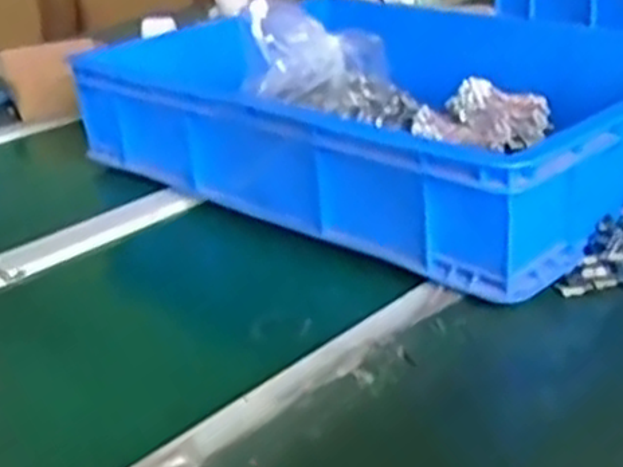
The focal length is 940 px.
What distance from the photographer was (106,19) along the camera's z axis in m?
2.65

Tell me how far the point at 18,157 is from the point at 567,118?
713mm

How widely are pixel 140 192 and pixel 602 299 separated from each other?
538mm

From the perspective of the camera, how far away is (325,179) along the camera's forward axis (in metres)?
0.80

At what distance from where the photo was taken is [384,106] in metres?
1.00

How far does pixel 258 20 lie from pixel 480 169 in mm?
342

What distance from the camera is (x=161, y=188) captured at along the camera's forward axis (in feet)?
3.25

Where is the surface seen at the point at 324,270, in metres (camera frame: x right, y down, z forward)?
(0.012, 0.034, 0.861)

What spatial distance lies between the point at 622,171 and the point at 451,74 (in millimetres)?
430

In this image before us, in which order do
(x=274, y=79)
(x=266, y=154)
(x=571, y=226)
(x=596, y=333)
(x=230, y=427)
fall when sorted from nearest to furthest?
(x=230, y=427)
(x=596, y=333)
(x=571, y=226)
(x=266, y=154)
(x=274, y=79)

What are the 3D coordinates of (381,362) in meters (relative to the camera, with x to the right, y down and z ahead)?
(0.048, 0.087, 0.632)

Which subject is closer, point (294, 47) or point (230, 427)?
point (230, 427)

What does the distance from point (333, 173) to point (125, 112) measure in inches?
11.64

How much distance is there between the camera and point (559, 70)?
109.1cm

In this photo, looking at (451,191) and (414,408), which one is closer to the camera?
(414,408)

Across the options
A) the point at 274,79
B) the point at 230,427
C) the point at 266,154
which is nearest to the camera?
the point at 230,427

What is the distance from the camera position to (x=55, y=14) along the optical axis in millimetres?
2682

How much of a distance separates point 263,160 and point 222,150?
0.182 ft

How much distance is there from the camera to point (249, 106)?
0.85 metres

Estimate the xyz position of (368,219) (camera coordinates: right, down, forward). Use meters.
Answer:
(0.048, -0.012, 0.779)

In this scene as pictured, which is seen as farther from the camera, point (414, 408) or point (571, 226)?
point (571, 226)

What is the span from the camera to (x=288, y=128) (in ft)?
2.69

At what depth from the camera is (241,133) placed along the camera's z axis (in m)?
0.87
